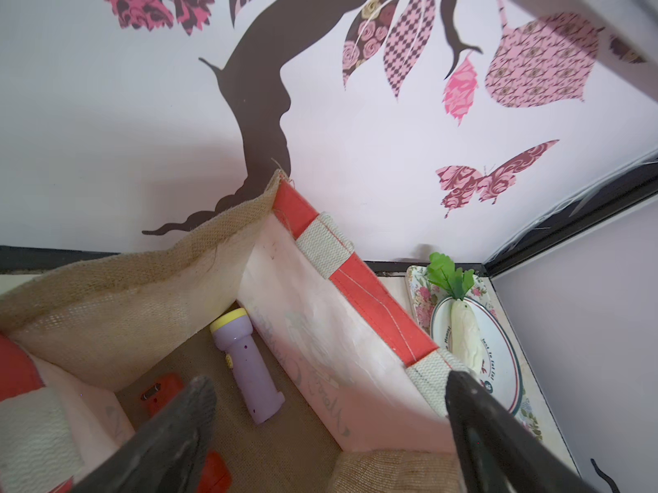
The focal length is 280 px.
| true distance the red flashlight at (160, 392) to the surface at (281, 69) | 0.316 meters |
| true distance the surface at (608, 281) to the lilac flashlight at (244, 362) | 0.685 meters |
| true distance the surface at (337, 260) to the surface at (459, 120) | 0.243 meters |
